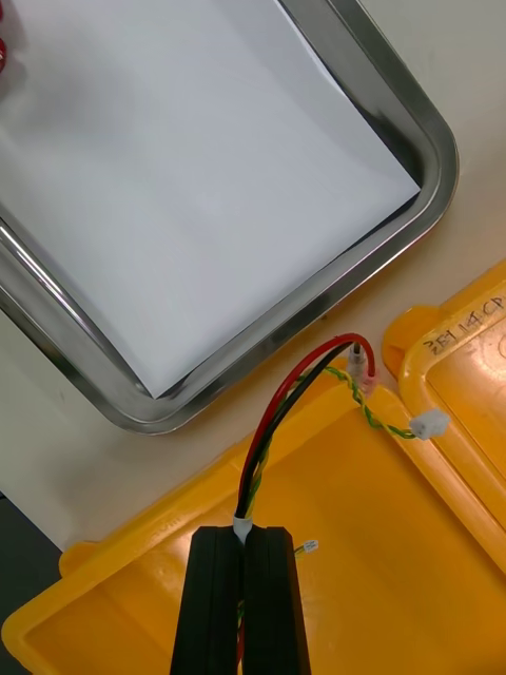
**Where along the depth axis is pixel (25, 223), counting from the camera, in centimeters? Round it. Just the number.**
27

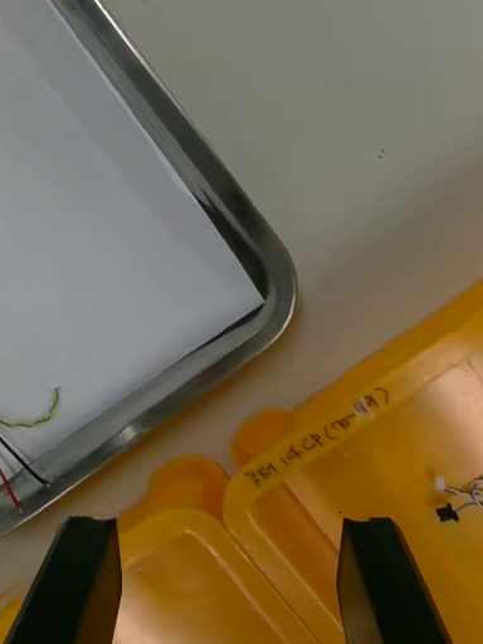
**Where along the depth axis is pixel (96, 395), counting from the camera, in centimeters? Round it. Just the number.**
30

